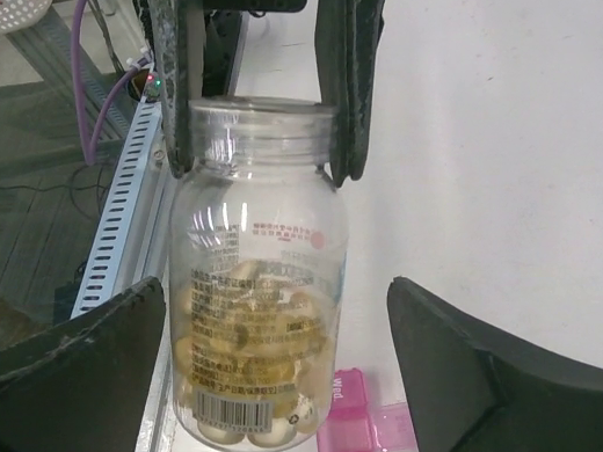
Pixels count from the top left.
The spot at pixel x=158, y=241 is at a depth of 0.443 m.
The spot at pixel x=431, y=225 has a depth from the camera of 0.395 m.
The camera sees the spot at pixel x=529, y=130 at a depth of 0.425 m.
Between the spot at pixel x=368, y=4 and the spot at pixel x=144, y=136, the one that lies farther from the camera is the spot at pixel x=144, y=136.
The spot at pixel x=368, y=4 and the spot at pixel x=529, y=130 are 0.367 m apart.
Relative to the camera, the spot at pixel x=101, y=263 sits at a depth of 0.441 m.
